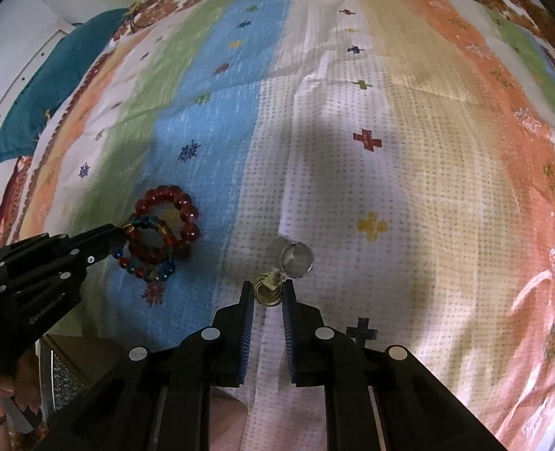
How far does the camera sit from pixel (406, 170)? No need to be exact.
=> About 13 centimeters from the camera.
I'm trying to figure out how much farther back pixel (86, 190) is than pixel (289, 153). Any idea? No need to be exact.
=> About 6 centimeters.
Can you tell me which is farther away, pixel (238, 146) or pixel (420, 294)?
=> I'd go with pixel (238, 146).
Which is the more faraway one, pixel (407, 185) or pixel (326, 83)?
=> Pixel (326, 83) lies farther out.
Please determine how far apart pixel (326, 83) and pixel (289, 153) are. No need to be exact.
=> Looks like 7 centimeters.
